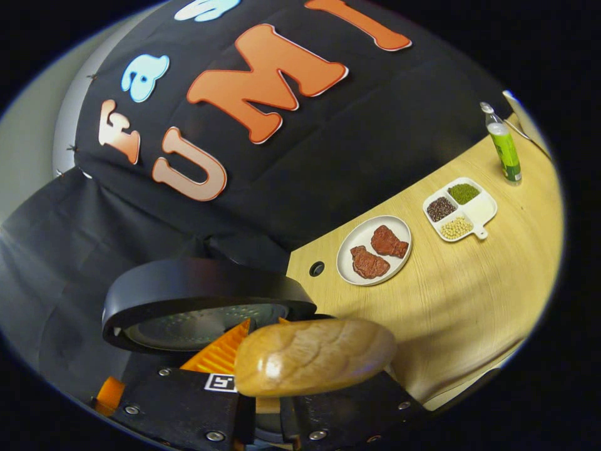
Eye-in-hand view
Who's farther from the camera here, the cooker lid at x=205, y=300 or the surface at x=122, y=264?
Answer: surface at x=122, y=264
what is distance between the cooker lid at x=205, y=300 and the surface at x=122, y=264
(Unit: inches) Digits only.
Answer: 37.2
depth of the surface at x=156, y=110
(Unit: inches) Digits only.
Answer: 16.7
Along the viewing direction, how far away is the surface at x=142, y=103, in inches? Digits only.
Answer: 15.5
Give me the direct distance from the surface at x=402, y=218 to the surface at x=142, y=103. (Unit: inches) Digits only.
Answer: 35.7
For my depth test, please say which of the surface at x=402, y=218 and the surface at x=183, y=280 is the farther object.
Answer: surface at x=402, y=218
